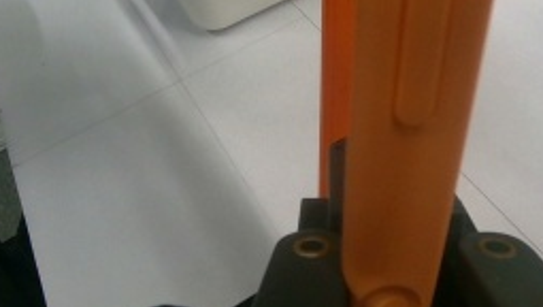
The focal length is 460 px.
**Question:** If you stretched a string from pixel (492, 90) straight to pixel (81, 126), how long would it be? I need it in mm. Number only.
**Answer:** 242

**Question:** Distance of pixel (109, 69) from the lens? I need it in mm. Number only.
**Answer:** 319

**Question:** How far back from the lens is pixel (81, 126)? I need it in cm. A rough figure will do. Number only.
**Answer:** 29

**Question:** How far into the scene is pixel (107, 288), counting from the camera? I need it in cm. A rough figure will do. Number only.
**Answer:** 23

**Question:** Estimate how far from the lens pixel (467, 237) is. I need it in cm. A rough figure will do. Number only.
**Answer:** 8

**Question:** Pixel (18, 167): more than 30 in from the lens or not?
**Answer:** no

